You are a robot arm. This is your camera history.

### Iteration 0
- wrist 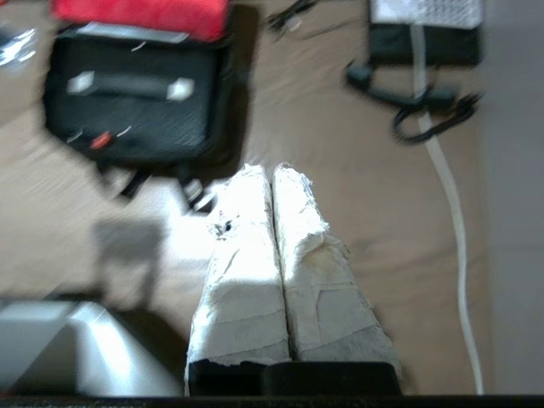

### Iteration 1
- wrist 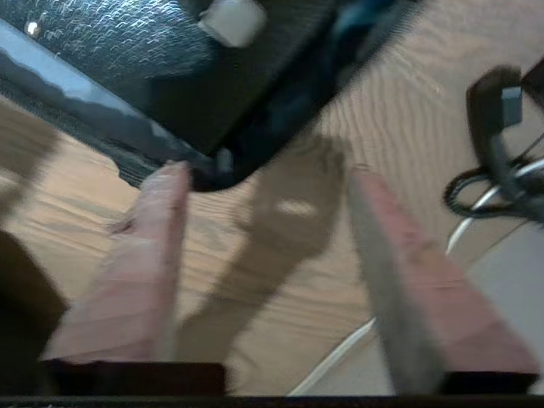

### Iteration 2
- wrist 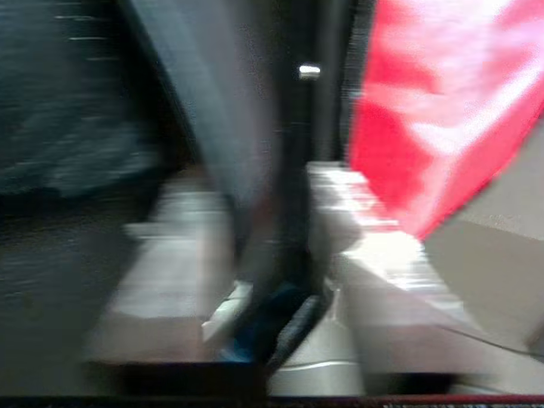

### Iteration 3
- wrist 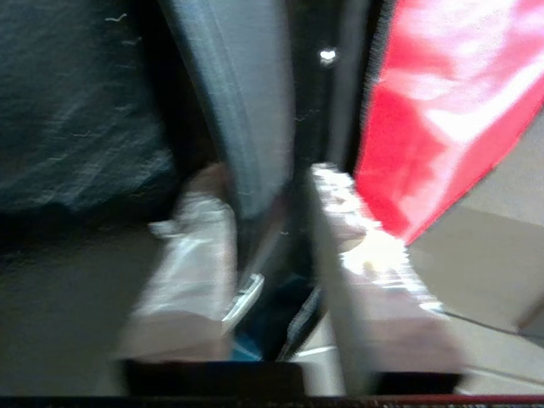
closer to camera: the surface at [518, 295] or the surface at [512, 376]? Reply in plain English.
The surface at [518, 295] is nearer.
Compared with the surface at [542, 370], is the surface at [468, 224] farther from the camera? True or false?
false
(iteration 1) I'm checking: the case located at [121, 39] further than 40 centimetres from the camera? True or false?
false
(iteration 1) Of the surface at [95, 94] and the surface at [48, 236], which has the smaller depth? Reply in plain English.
It's the surface at [95, 94].
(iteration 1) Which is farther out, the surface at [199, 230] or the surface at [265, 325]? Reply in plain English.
The surface at [265, 325].
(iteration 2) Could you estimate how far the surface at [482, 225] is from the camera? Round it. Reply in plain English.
Roughly 41 centimetres from the viewpoint.
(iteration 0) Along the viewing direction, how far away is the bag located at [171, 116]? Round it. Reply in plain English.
62 centimetres from the camera.
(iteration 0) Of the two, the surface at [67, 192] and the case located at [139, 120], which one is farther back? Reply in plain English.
Farther: the surface at [67, 192]
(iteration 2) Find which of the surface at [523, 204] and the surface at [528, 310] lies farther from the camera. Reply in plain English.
It's the surface at [528, 310].
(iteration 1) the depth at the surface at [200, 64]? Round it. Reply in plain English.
Estimated at 24 centimetres.
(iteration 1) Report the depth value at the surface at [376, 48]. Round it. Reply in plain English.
Roughly 23 centimetres.
